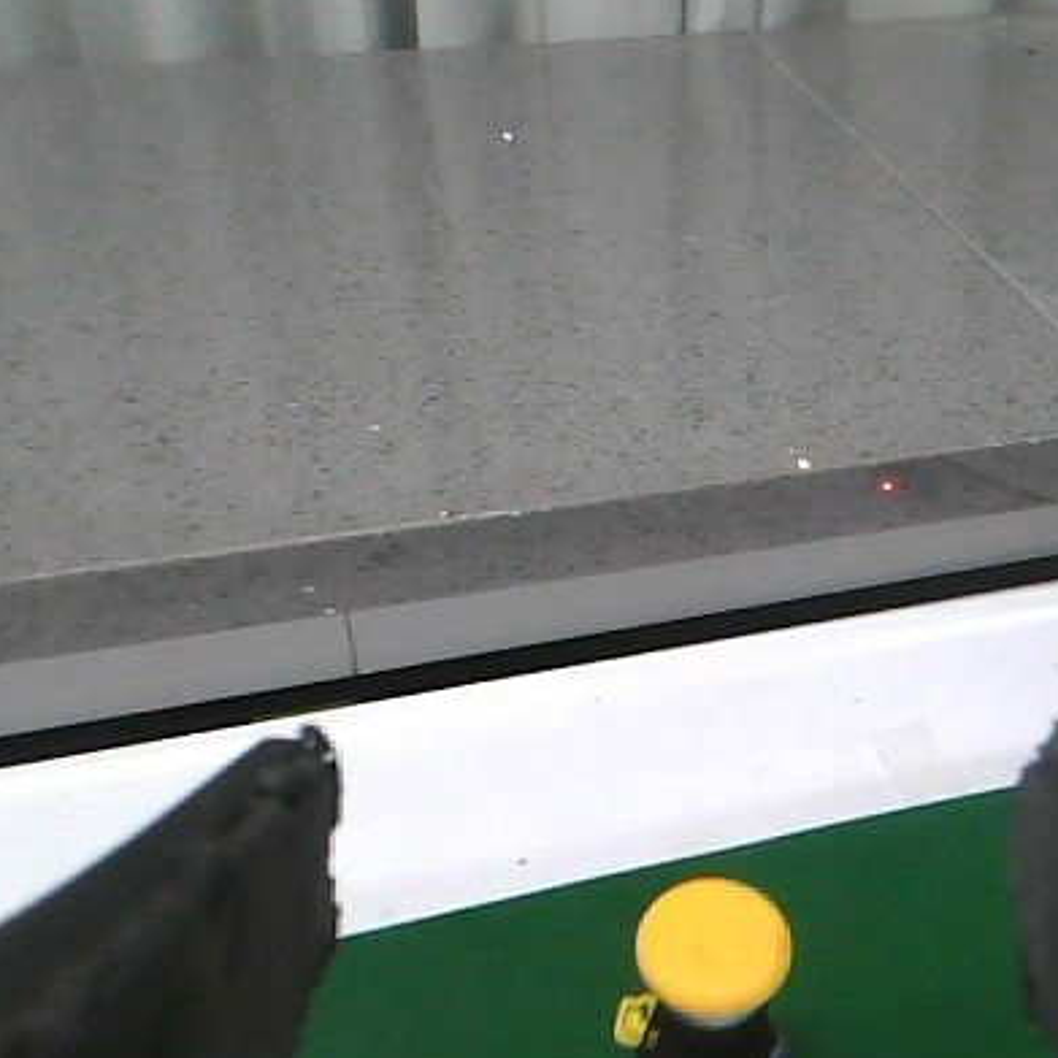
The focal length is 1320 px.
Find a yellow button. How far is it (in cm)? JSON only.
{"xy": [715, 940], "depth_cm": 32.3}
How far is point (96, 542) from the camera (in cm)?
53.1
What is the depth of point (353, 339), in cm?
67.1
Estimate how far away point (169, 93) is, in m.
0.957
